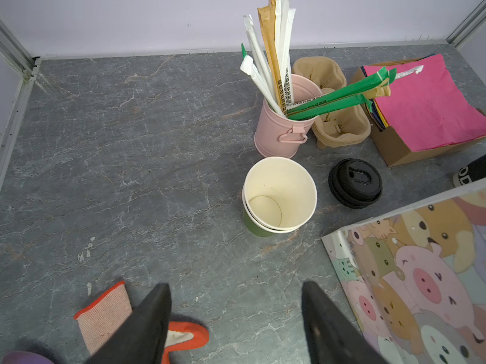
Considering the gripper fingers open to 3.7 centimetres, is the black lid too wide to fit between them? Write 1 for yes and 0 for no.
1
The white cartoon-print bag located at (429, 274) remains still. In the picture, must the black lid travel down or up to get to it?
down
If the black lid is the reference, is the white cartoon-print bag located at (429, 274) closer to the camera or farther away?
closer
